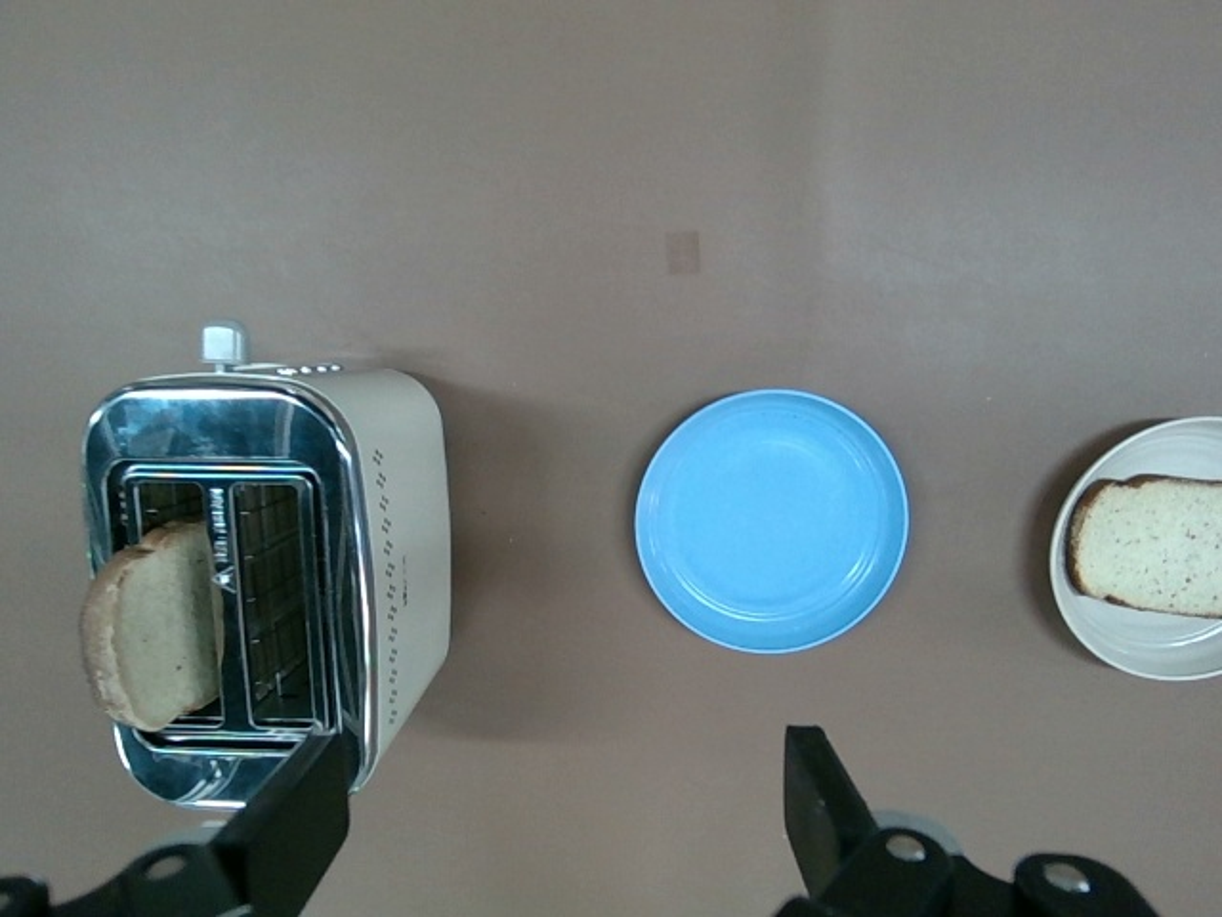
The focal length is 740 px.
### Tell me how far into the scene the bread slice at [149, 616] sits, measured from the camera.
37.9 cm

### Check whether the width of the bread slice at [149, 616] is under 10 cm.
yep

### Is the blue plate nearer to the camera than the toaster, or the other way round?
the toaster

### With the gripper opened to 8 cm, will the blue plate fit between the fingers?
nope

